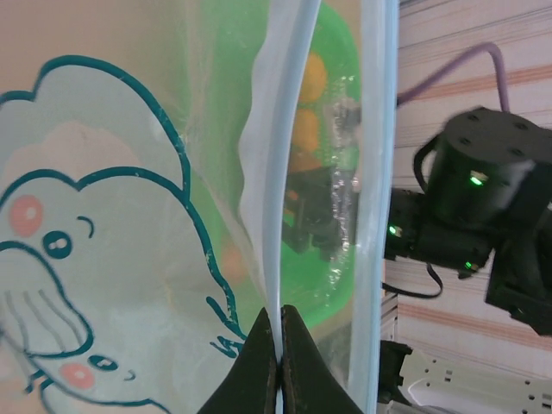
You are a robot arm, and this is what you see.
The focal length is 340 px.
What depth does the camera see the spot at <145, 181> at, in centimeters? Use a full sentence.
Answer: The z-distance from the camera to the spot at <145, 181> is 29.7 cm.
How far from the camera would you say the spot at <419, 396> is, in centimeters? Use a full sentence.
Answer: Measured from the camera, the spot at <419, 396> is 48.2 cm away.
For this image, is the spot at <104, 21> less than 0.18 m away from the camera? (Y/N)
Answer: N
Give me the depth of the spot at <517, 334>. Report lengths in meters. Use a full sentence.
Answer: In this image, the depth of the spot at <517, 334> is roughly 0.687 m.
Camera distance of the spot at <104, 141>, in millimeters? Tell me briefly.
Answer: The depth of the spot at <104, 141> is 280 mm.
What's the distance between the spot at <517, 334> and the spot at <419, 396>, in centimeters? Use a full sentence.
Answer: A straight line from the spot at <517, 334> to the spot at <419, 396> would be 35.7 cm long.
